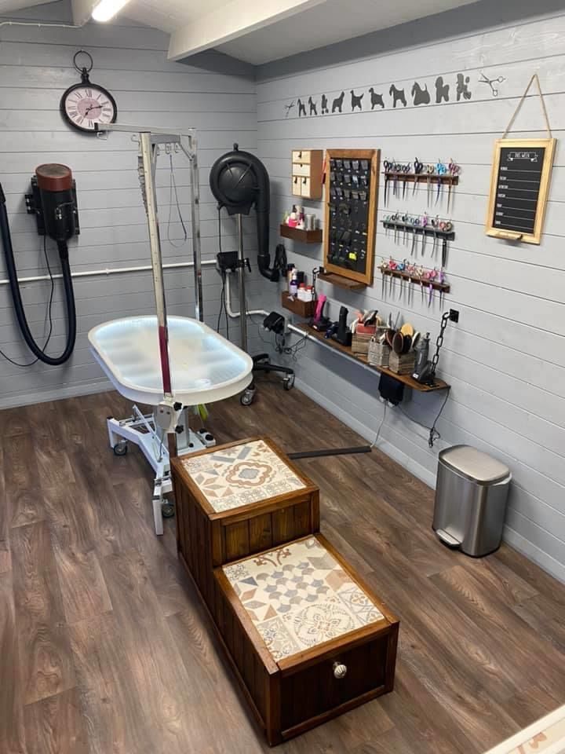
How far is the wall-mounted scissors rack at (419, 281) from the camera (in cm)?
324.4
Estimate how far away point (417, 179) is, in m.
3.086
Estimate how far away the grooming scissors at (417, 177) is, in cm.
311.7
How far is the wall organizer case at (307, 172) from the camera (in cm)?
400.8
